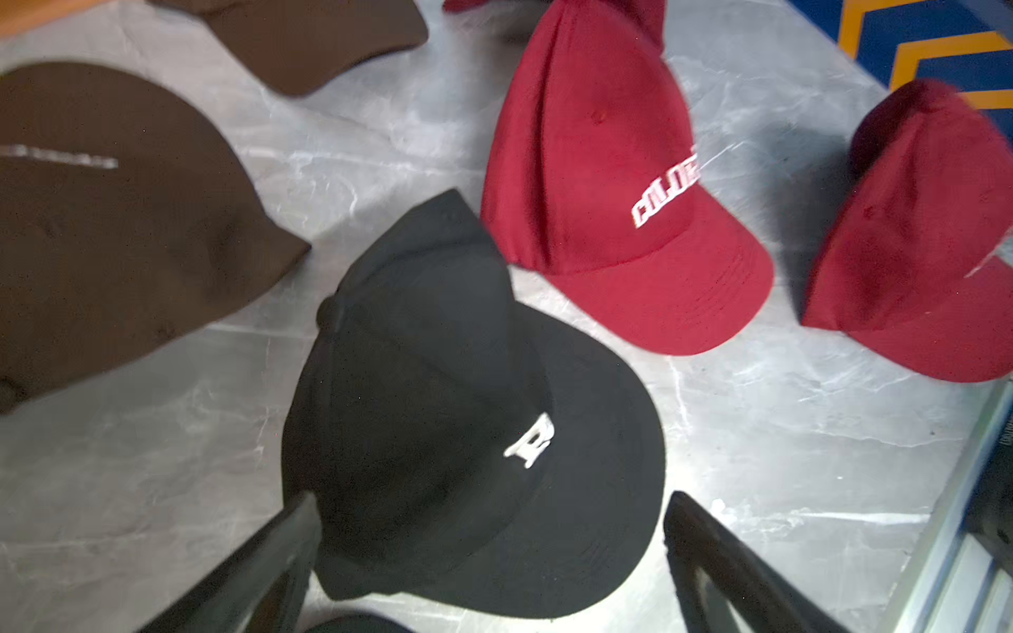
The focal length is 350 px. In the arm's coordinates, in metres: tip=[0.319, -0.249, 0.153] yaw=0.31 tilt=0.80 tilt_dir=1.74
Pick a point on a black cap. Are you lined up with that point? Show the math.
Black cap: at (439, 384)
Going straight down, the gripper lands at: (474, 482)
Gap right in the picture: about -0.018 m
Gap up in the picture: about 0.037 m
Picture right, in the arm's axes = (cos(yaw), sin(yaw)) = (cos(0.31), sin(0.31)) = (0.952, 0.305)
Picture up, in the arm's axes = (-sin(yaw), cos(yaw)) = (-0.305, 0.952)
Move = gap right * picture right + gap up * picture up = -0.018 * (0.952, 0.305) + 0.037 * (-0.305, 0.952) = (-0.028, 0.030) m
Target = tip + move = (0.319, -0.249) + (-0.028, 0.030) = (0.291, -0.219) m
Distance to move = sqrt((-0.028)^2 + 0.030^2) = 0.041 m
Lined up (within 0.02 m)? 0.041 >= 0.02, so no
